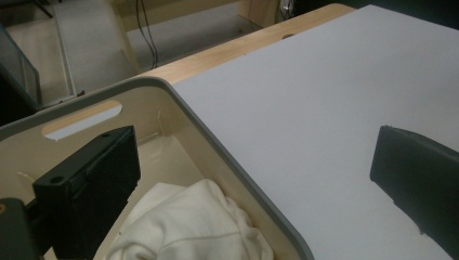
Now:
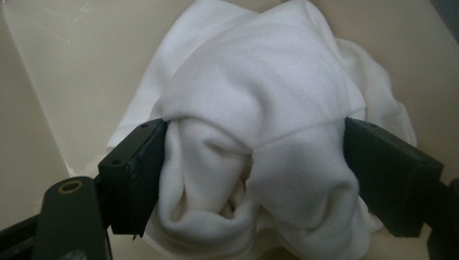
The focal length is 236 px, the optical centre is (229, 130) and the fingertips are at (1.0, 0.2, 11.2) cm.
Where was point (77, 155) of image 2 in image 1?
out of view
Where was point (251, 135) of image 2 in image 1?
[158, 248]
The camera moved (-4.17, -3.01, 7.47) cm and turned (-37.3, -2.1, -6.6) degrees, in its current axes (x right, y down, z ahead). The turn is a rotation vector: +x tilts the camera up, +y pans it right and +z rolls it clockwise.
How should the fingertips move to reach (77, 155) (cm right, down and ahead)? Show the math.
In image 1: out of view, so can't triangulate
Depth by eye ≈ 16.4 cm
Right of the camera ≈ -10.7 cm
Down from the camera ≈ 1.8 cm
From the fingertips = (right, down, depth) - fingertips = (-10.7, 1.8, 16.4) - (1.0, 0.2, 11.2) = (-11.7, 1.6, 5.2) cm
Is that point where the fingertips would close? no
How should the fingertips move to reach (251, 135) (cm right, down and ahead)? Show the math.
In image 1: (158, 248)
Lens distortion: small
Corrected for the turn = (158, 248) rotated by (37.3, 2.1, 6.6) degrees = (170, 78)
Parallax in x = 170 - 251 = -81 px
Pixels from centre = 170 - 229 = -59 px
Depth = (focal length * move right - pixels from centre * move ahead) / parallax = (236 * (-4.17) - (-59) * 7.47) / (-81) = (-984.12 - (-440.73)) / (-81) = -543.39 / (-81) = 6.7 cm
Right of the camera = (x - centre x) * depth / focal length = (251 - 229) * 6.7 / 236 = 0.6 cm
Down from the camera = (y - centre y) * depth / focal length = (135 - 130) * 6.7 / 236 = 0.1 cm
From the fingertips = (right, down, depth) - fingertips = (0.6, 0.1, 6.7) - (1.0, 0.2, 11.2) = (-0.4, -0.1, -4.5) cm
Is that point where the fingertips would close? maybe
